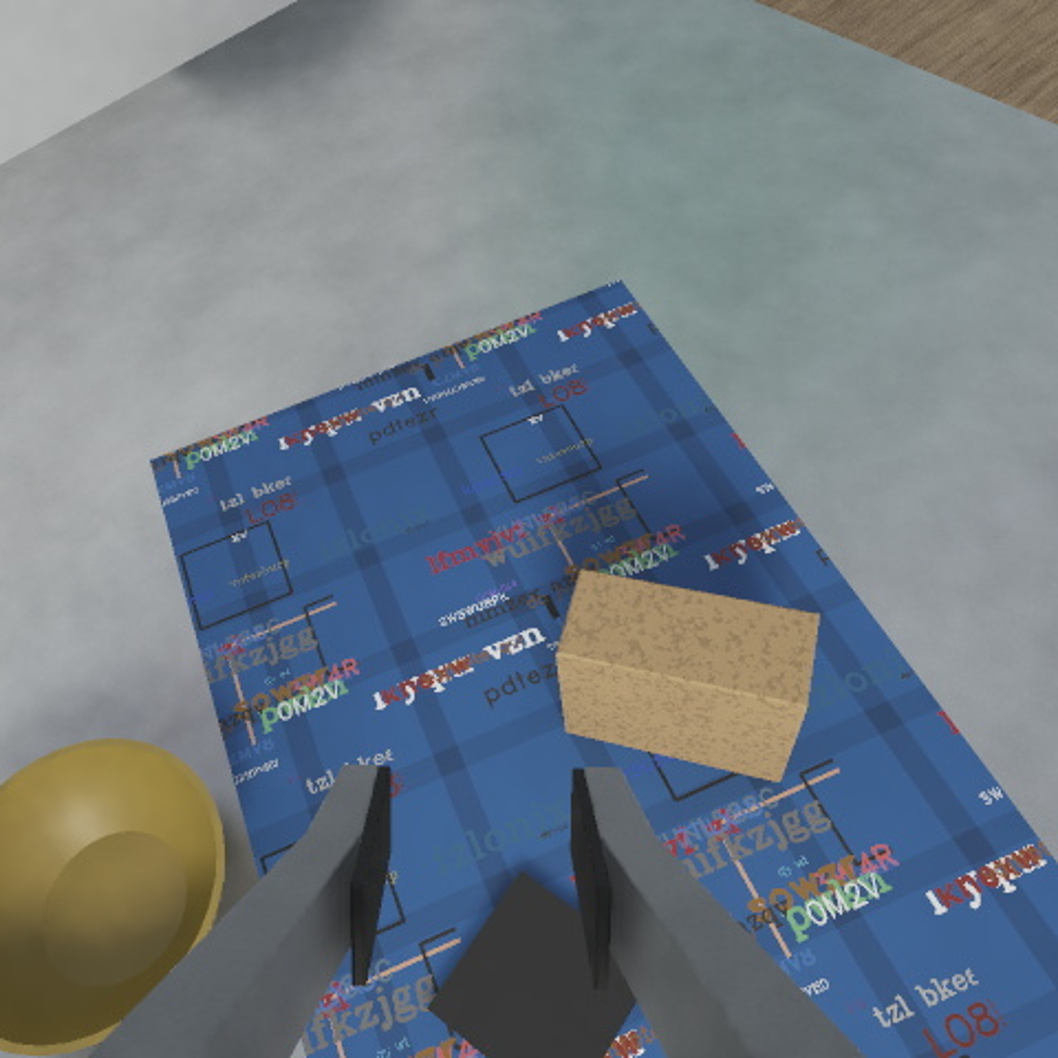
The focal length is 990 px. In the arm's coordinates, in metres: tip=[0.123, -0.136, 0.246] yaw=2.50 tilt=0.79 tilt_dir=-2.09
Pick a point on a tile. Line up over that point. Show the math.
Tile: pixel (532, 984)
Where the gripper would land, going straight down: (554, 1006)
Error right in the picture ≈ -0.007 m
Error up in the picture ≈ 0.007 m
Picture right, in the arm's axes = (cos(yaw), sin(yaw)) = (cos(2.50), sin(2.50)) = (-0.801, 0.598)
Picture up, in the arm's axes = (-sin(yaw), cos(yaw)) = (-0.598, -0.801)
Move = error right · picture right + error up · picture up = -0.007 · (-0.801, 0.598) + 0.007 · (-0.598, -0.801) = (0.001, -0.010) m
Goal = tip + move = (0.123, -0.136) + (0.001, -0.010) = (0.124, -0.146) m
Distance to move = √(0.001² + (-0.010)²) = 0.010 m
Lined up before moving (within 0.02 m)? 0.010 < 0.02, so yes
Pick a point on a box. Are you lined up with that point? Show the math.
Box: pixel (686, 673)
Where the gripper would land, going straight down: (554, 1006)
Error right in the picture ≈ 0.051 m
Error up in the picture ≈ 0.089 m
Picture right, in the arm's axes = (cos(yaw), sin(yaw)) = (cos(2.50), sin(2.50)) = (-0.801, 0.598)
Picture up, in the arm's axes = (-sin(yaw), cos(yaw)) = (-0.598, -0.801)
Move = error right · picture right + error up · picture up = 0.051 · (-0.801, 0.598) + 0.089 · (-0.598, -0.801) = (-0.094, -0.041) m
Goal = tip + move = (0.123, -0.136) + (-0.094, -0.041) = (0.029, -0.177) m
Distance to move = √((-0.094)² + (-0.041)²) = 0.103 m
Lined up (within 0.02 m)? 0.103 ≥ 0.02, so no
